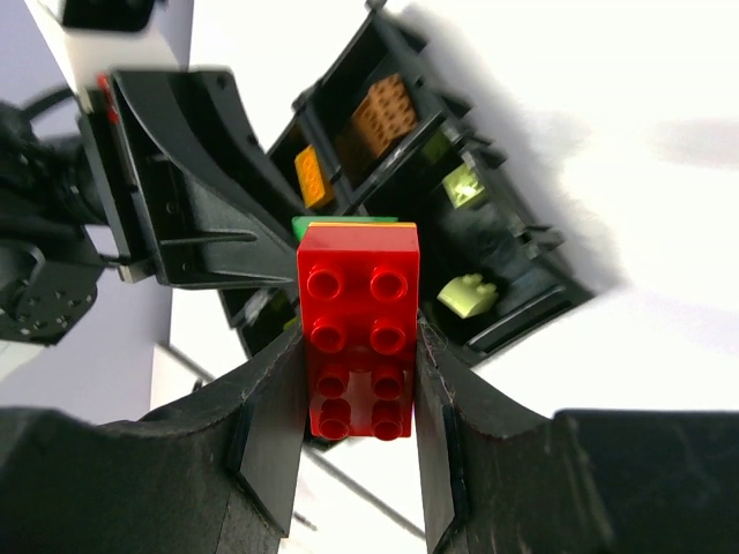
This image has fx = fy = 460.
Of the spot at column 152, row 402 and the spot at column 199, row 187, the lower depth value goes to the spot at column 199, row 187.
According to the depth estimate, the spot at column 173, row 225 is 0.215 metres from the camera.
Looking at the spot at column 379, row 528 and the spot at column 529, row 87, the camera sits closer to the spot at column 529, row 87.
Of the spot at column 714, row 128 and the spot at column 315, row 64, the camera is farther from the spot at column 315, row 64.
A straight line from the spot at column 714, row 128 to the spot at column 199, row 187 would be 0.332 metres long.
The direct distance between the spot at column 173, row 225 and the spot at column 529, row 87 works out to 0.314 metres.
